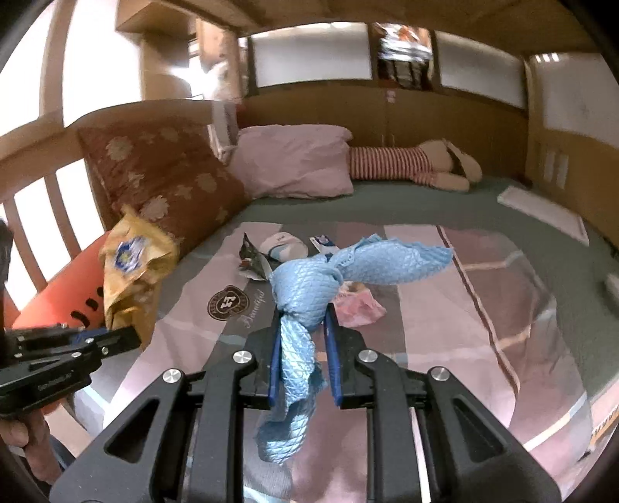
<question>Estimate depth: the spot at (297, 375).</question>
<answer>8.2 cm</answer>
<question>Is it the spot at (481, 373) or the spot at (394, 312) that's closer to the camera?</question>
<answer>The spot at (481, 373)</answer>
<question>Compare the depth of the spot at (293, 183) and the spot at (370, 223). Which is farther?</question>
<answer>The spot at (293, 183)</answer>
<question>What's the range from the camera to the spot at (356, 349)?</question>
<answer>8.5 cm</answer>
